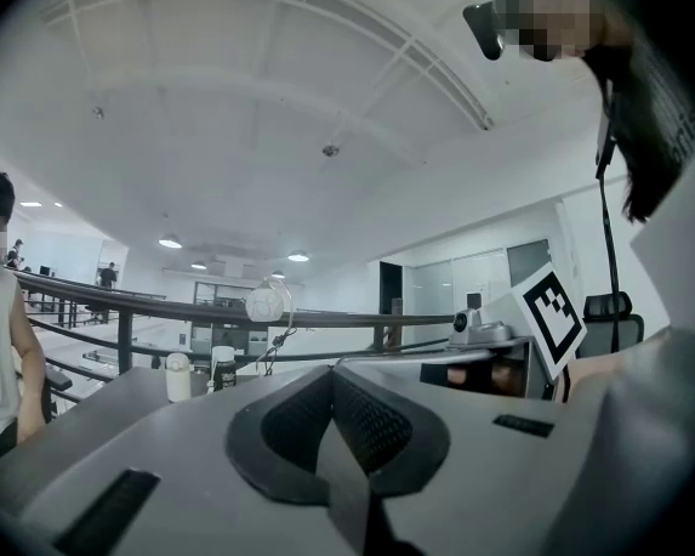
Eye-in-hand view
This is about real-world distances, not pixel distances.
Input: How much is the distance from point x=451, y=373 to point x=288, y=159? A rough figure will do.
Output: 357 centimetres
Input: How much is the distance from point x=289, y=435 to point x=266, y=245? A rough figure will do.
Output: 581 centimetres
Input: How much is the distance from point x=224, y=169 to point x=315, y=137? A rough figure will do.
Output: 179 centimetres
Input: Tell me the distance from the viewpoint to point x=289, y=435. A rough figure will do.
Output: 6 centimetres
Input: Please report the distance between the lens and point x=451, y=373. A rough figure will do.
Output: 10 centimetres
